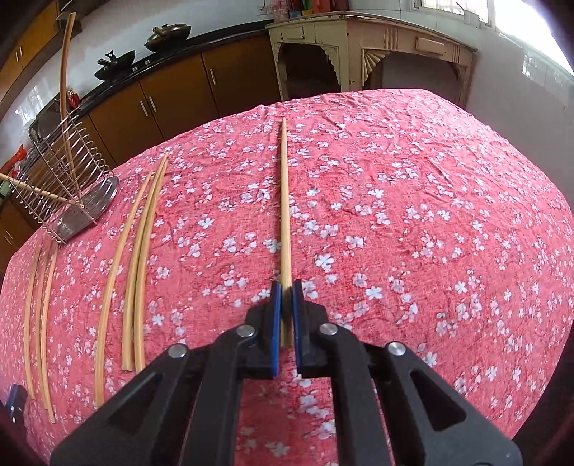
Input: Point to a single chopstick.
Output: x=283, y=201
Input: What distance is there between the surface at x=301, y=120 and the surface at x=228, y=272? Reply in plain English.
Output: Straight line: 226 millimeters.
